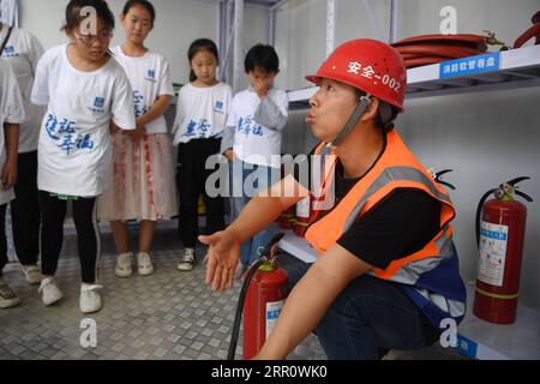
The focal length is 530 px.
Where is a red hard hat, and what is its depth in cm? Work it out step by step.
Location: (367, 70)
Opposite edges: (327, 59), (406, 81)
Apparent size = √((406 - 327)² + (81 - 59)²) = 82 px
Real size ≈ 24.2 cm
Distance = focal length · real size / apparent size = 530 · 24.2 / 82 = 156.4 cm
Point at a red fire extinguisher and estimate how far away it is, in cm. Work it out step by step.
Location: (499, 252)
Opposite edges: (495, 322), (507, 181)
Apparent size = √((507 - 495)² + (322 - 181)²) = 142 px
Real size ≈ 49.0 cm
Distance = focal length · real size / apparent size = 530 · 49.0 / 142 = 182.9 cm
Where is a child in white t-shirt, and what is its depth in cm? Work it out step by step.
Location: (199, 144)
Opposite edges: (190, 269), (207, 39)
Apparent size = √((207 - 190)² + (269 - 39)²) = 231 px
Real size ≈ 146.8 cm
Distance = focal length · real size / apparent size = 530 · 146.8 / 231 = 336.8 cm
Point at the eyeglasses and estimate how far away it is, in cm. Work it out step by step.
Location: (95, 37)
Opposite edges: (78, 39), (112, 36)
Apparent size = √((112 - 78)² + (39 - 36)²) = 34 px
Real size ≈ 15.3 cm
Distance = focal length · real size / apparent size = 530 · 15.3 / 34 = 238.5 cm
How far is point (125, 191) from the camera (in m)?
3.129
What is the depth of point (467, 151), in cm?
242.2
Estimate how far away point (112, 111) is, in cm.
257.5
